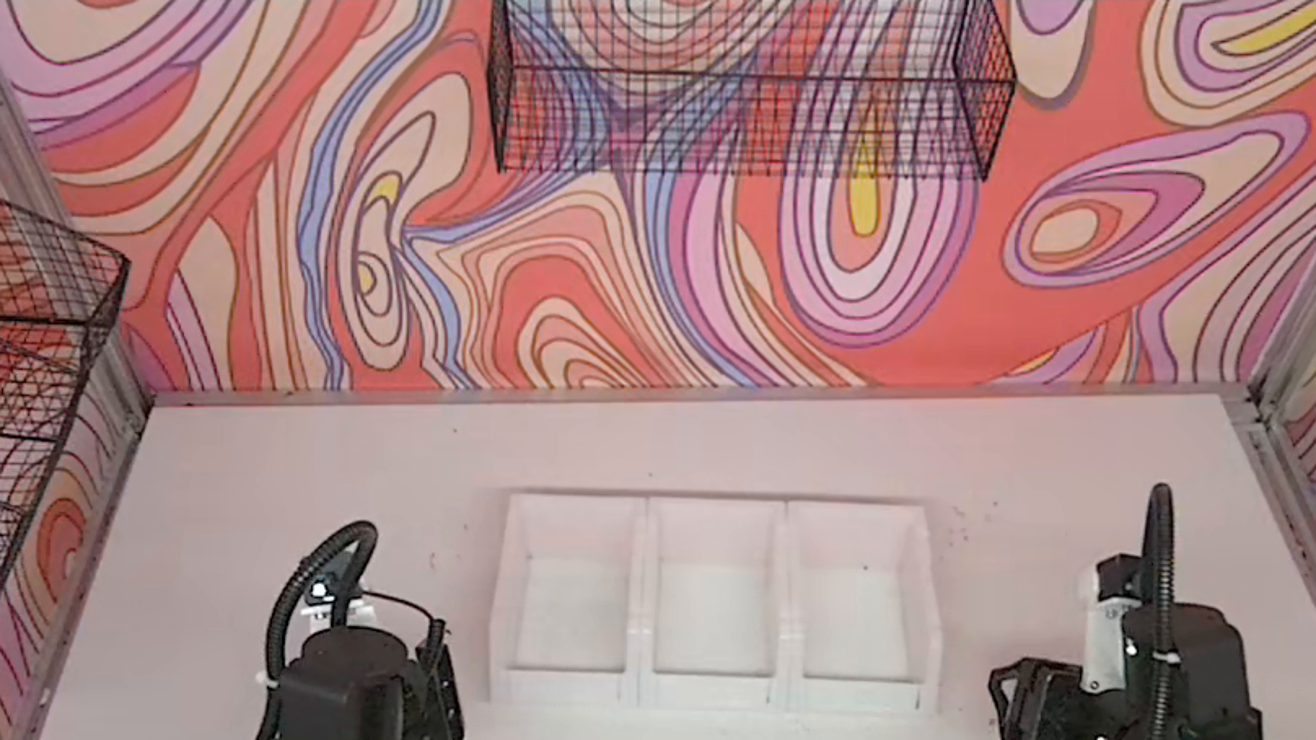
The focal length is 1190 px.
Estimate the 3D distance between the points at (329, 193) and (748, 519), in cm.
49.2
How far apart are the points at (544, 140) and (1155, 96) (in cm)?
54.3
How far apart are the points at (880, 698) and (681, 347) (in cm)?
45.9
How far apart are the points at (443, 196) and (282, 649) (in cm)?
61.0
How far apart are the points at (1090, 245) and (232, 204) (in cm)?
81.9
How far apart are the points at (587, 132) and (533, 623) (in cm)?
43.7
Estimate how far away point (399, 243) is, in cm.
114.6
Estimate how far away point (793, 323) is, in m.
1.232
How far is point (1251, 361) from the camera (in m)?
1.274
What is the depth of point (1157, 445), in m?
1.272
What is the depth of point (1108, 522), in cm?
114.1
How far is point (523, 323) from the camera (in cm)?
121.5
